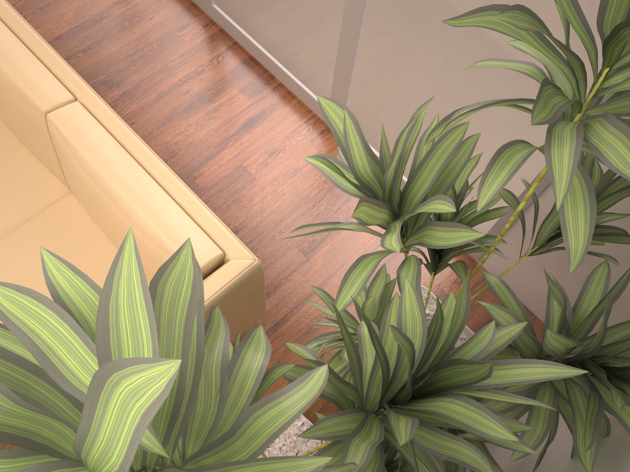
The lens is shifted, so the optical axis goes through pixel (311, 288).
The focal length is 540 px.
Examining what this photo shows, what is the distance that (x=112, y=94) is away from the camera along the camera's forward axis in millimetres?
2896

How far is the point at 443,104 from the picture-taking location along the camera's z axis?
214cm

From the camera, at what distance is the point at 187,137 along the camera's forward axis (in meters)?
2.84

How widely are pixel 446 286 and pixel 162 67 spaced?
6.33ft

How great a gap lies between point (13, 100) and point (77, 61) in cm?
116

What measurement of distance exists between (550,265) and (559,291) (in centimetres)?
117

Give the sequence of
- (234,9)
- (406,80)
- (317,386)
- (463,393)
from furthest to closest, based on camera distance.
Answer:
(234,9) → (406,80) → (463,393) → (317,386)

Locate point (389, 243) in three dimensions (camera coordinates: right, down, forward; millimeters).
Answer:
(160, -93, 1112)

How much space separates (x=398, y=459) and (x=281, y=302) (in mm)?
1121

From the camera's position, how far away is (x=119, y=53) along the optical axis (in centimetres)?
299

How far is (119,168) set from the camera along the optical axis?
1817 millimetres

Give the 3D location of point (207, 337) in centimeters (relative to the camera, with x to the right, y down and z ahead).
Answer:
(-18, 8, 93)

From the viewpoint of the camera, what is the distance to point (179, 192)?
6.03 ft

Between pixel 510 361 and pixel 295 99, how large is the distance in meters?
2.28

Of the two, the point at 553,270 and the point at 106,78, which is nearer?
the point at 553,270

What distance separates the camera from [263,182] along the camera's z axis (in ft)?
9.12

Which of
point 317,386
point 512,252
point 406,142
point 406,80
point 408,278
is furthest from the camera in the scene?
point 512,252

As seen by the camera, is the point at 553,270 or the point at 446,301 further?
the point at 553,270

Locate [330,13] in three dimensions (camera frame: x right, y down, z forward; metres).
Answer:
(0.08, -1.16, 2.29)

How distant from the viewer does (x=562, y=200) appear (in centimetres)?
97

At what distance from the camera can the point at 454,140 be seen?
1213mm

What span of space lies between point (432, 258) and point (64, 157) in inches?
52.3
